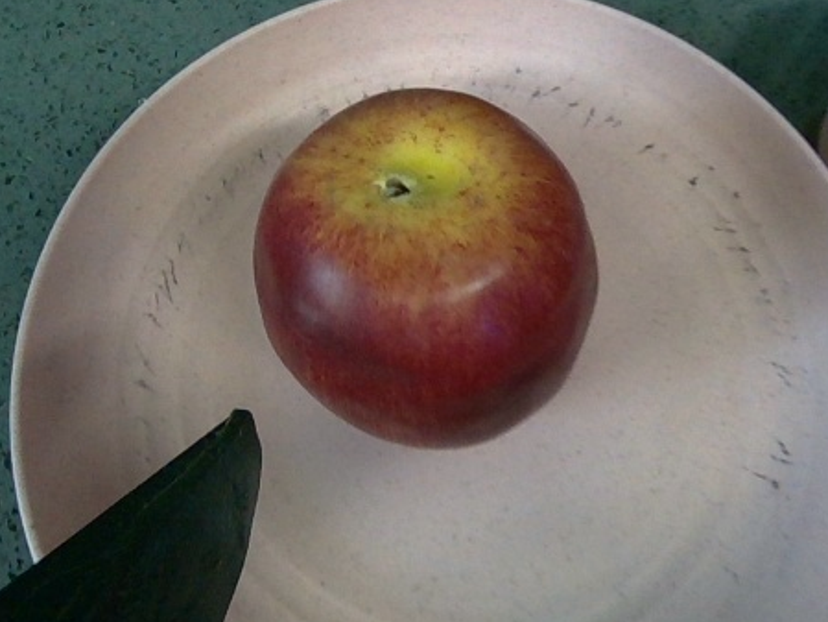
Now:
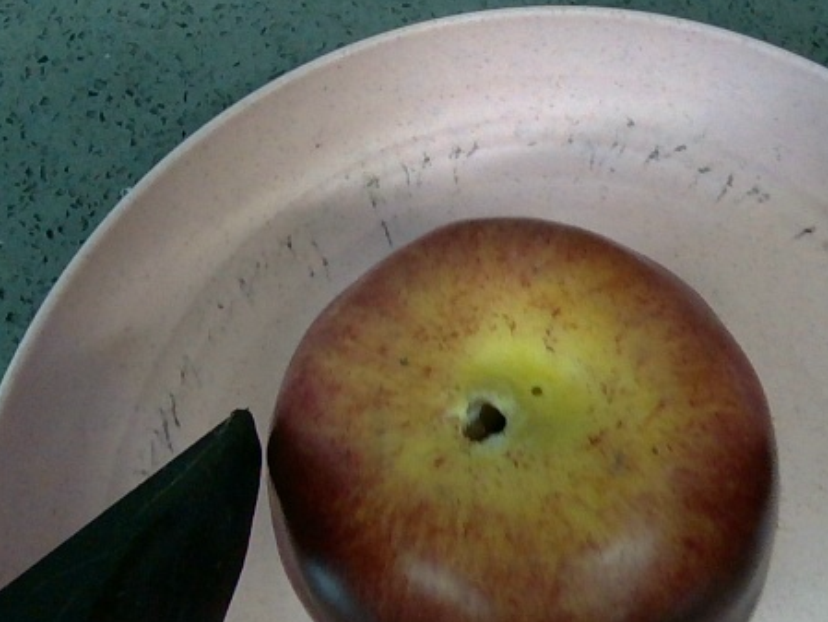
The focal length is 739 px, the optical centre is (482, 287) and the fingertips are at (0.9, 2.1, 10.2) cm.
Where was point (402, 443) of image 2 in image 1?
[346, 196]
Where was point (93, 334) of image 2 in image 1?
[114, 207]
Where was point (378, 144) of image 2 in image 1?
[329, 83]
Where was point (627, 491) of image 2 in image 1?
[481, 217]
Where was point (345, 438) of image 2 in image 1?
[310, 196]
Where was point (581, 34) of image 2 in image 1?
[478, 1]
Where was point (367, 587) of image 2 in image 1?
[323, 278]
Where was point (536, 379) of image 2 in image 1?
[429, 170]
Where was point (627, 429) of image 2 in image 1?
[482, 186]
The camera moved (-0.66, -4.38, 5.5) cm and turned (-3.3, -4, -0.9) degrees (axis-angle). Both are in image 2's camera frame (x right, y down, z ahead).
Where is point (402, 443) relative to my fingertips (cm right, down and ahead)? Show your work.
Same point in image 1: (346, 196)
Lens distortion: small
With the camera's turn undone = (346, 196) rotated by (3.3, 4, 0.9) degrees = (400, 152)
Shift in y = 152 − 443 = -291 px
Pixels from centre = 152 − 287 = -135 px
Depth = (focal length × move down − pixels from centre × move ahead) / shift = (739 × (-4.38) − (-135) × 5.5) / (-291) = (-3236.82 − (-742.5)) / (-291) = -2494.32 / (-291) = 8.6 cm
Right of the camera = (x − centre x) × depth / focal length = (402 − 482) × 8.6 / 739 = -0.9 cm
Down from the camera = (y − centre y) × depth / focal length = (443 − 287) × 8.6 / 739 = 1.8 cm
From the fingertips = (right, down, depth) − fingertips = (-0.9, 1.8, 8.6) − (0.9, 2.1, 10.2) = (-1.8, -0.3, -1.6) cm
Is that point where the fingertips would close? maybe
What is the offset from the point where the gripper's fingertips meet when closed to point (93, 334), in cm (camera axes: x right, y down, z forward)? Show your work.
Same point in image 1: (114, 207)
Lens distortion: small
With the camera's turn undone = (114, 207) rotated by (3.3, 4, 0.9) degrees = (175, 162)
Shift in y = 162 − 334 = -172 px
Pixels from centre = 162 − 287 = -125 px
Depth = (focal length × move down − pixels from centre × move ahead) / shift = (739 × (-4.38) − (-125) × 5.5) / (-172) = (-3236.82 − (-687.5)) / (-172) = -2549.32 / (-172) = 14.8 cm
Right of the camera = (x − centre x) × depth / focal length = (93 − 482) × 14.8 / 739 = -7.8 cm
Down from the camera = (y − centre y) × depth / focal length = (334 − 287) × 14.8 / 739 = 0.9 cm
From the fingertips = (right, down, depth) − fingertips = (-7.8, 0.9, 14.8) − (0.9, 2.1, 10.2) = (-8.7, -1.2, 4.6) cm
Is that point where the fingertips would close? no
